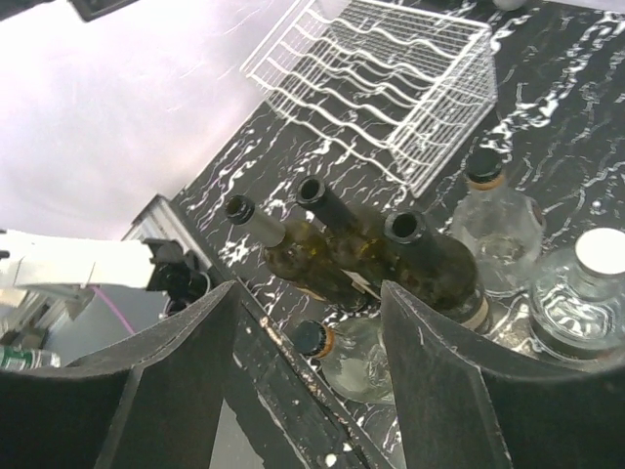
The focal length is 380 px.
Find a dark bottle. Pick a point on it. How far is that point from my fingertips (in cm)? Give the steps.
Where the fingertips would meet: at (309, 289), depth: about 14.9 cm
Dark bottle: at (354, 227), depth: about 37.3 cm
Forward = object depth - fingertip depth = 37.3 - 14.9 = 22.4 cm
Right of the fingertips: about 4.2 cm
Down from the fingertips: about -3.1 cm
Total distance = sqrt(forward^2 + right^2 + down^2) = sqrt(22.4^2 + 4.2^2 + (-3.1)^2) = 23.0 cm
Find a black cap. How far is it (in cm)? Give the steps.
Pixel: (309, 336)
Edge pixels: (305, 354), (314, 321)
Apparent size = sqrt((314 - 305)^2 + (354 - 321)^2) = 34 px
True size: about 2.7 cm
Depth = focal length * true size / apparent size = 380 * 2.7 / 34 = 30.2 cm
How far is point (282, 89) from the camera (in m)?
0.855
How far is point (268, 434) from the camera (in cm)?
56.3
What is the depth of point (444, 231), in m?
0.561
